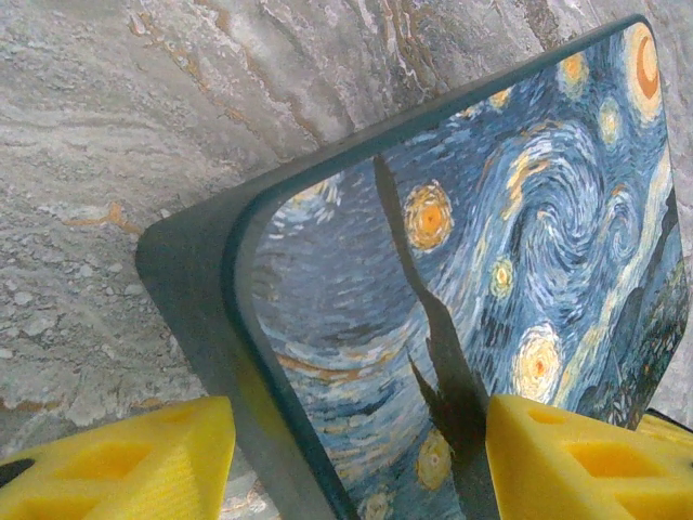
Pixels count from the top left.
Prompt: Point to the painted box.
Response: (487,249)

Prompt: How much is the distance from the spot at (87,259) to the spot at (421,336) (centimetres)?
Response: 8.8cm

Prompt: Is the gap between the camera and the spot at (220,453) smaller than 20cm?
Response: Yes

